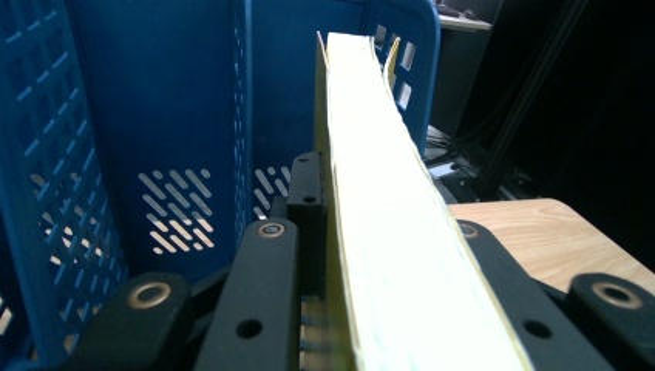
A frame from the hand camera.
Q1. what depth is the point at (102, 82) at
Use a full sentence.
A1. From the viewpoint of this photo, the point at (102, 82) is 19.4 centimeters away.

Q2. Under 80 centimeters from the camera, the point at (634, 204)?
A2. no

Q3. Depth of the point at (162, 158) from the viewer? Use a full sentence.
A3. Measured from the camera, the point at (162, 158) is 23.3 centimeters away.

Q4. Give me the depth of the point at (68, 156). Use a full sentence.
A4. Along the camera's viewing axis, the point at (68, 156) is 16.1 centimeters out.

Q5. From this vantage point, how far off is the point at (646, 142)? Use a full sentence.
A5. The depth of the point at (646, 142) is 111.0 centimeters.

